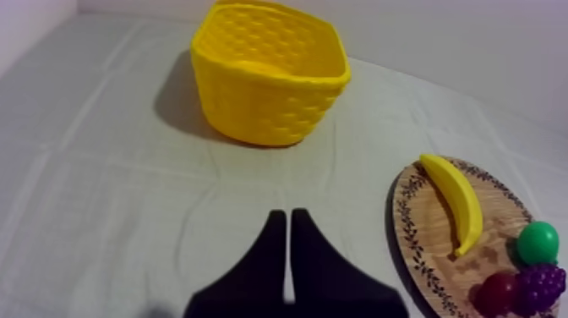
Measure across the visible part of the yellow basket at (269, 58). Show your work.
True span ≈ 17.1 cm
Edge pixels: (191, 48), (334, 98)
Apparent span = √((334 - 191)² + (98 - 48)²) = 151 px
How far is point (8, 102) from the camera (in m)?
0.357
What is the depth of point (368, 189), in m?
0.413
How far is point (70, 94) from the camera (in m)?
0.403
